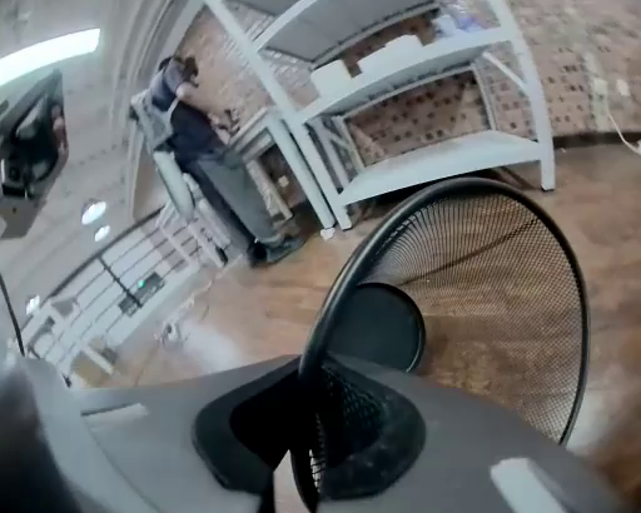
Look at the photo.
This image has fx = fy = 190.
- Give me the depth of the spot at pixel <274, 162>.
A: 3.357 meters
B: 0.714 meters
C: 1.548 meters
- C
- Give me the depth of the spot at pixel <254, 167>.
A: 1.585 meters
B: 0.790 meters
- A
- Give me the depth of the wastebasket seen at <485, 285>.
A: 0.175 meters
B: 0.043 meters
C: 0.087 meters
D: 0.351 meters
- D
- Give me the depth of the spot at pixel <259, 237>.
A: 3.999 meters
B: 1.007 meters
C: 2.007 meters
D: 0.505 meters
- B
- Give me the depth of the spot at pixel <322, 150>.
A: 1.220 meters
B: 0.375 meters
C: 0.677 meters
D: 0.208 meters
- A
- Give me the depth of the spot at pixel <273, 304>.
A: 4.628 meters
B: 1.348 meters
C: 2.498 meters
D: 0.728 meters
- D
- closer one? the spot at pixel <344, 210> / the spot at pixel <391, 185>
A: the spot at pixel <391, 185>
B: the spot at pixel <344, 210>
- A
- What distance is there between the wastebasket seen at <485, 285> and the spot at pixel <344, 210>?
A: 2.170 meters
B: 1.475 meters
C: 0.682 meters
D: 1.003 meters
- C
